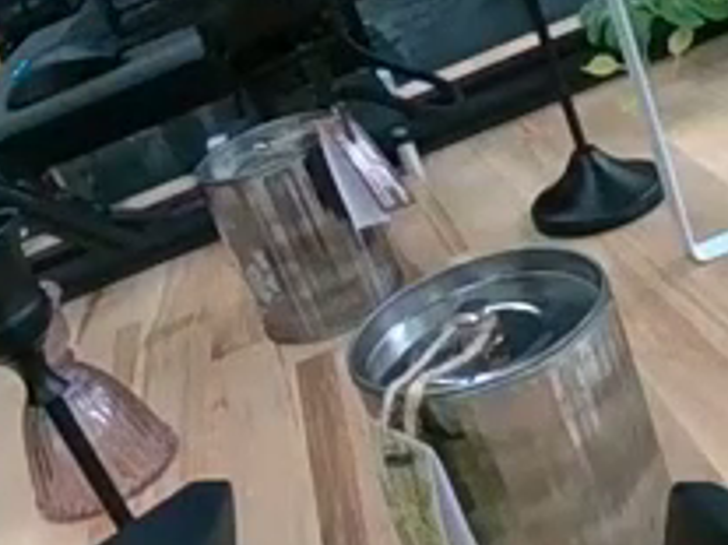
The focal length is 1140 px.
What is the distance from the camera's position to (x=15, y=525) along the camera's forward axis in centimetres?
50.4

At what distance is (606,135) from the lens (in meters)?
0.660

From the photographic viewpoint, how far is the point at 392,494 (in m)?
0.310

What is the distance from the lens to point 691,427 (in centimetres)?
39.1

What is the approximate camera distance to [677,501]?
0.103 metres

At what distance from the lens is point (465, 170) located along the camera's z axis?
2.276ft

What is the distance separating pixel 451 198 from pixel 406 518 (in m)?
0.370

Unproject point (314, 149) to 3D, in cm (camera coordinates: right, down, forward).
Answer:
(-2.2, -5.6, 52.5)

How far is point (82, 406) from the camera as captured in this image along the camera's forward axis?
490 mm

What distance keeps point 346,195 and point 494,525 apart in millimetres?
241

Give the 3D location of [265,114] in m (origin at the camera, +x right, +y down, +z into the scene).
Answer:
(-0.060, -0.096, 0.702)

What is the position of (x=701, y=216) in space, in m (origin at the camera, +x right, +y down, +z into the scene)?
(0.155, -0.025, 0.523)

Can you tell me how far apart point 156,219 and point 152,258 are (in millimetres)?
27

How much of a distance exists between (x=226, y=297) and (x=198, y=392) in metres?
0.109

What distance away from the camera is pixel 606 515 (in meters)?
0.313

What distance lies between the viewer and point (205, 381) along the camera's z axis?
566 mm

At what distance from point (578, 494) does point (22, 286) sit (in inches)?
6.12
